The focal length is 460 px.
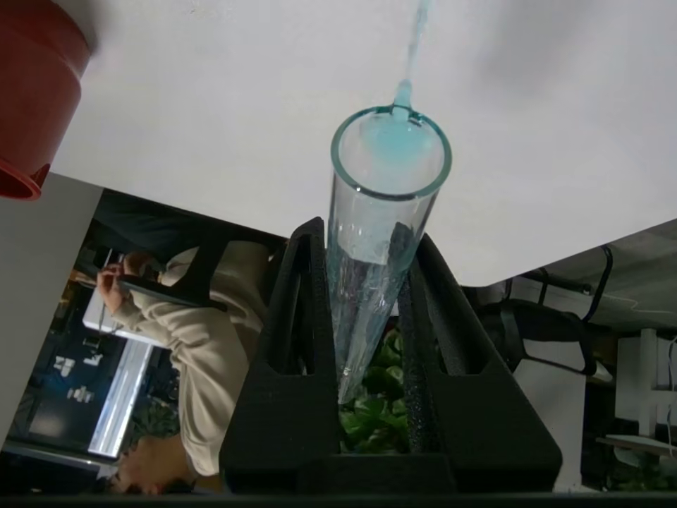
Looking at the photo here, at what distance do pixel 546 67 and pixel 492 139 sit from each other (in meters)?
0.06

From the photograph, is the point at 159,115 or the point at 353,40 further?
the point at 159,115

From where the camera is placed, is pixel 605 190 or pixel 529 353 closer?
pixel 605 190

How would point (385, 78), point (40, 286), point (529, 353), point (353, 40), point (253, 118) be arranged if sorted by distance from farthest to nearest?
point (529, 353)
point (40, 286)
point (253, 118)
point (385, 78)
point (353, 40)

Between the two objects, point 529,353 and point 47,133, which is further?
point 529,353

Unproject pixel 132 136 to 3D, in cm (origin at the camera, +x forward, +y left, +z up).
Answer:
(35.4, 16.4, 9.3)

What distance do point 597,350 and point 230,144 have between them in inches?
137.56

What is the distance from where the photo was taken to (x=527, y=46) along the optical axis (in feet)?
0.62

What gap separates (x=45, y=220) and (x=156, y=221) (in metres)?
0.43

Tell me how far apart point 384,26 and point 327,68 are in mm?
42

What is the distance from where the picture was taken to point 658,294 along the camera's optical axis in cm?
227.3

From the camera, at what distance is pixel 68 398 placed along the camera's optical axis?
318.3 cm

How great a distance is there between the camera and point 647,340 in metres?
2.95

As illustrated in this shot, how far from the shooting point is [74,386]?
3.19 meters

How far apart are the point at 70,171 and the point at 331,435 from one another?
49.5cm

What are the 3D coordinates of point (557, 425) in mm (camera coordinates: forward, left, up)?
(2411, -1141, -893)

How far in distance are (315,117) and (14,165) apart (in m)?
0.16

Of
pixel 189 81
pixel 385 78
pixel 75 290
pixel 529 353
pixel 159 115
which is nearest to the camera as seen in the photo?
pixel 385 78

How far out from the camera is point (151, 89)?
28.2cm

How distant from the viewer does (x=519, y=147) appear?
0.25m

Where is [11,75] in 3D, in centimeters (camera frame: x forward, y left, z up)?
(20.1, 15.0, 8.2)

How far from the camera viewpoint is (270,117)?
28.3cm

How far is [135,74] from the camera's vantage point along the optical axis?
0.27 meters
